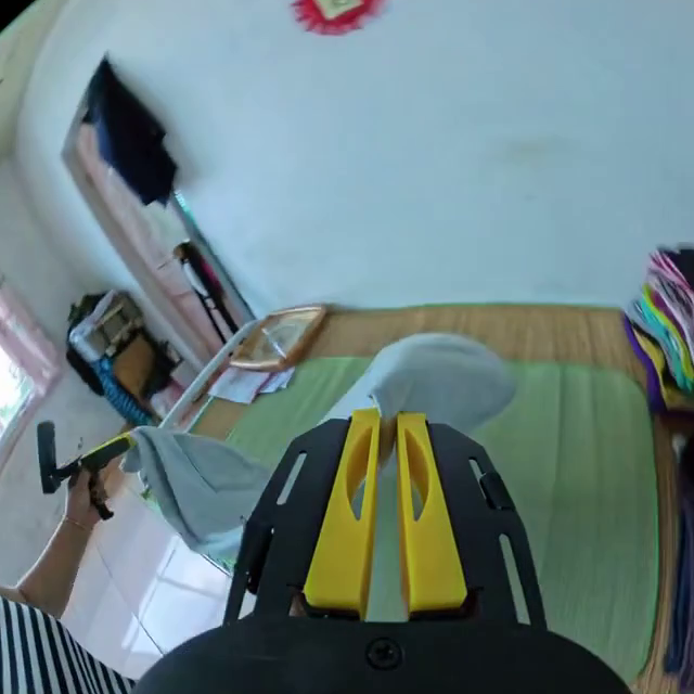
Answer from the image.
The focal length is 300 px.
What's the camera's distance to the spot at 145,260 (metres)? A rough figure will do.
Looks like 2.25 metres.
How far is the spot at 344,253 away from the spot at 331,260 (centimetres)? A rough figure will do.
Roughly 8 centimetres.
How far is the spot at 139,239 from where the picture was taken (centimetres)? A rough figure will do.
Its depth is about 207 centimetres.
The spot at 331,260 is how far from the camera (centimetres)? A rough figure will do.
About 138 centimetres from the camera.
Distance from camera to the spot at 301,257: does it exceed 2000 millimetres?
no
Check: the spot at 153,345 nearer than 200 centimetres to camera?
no
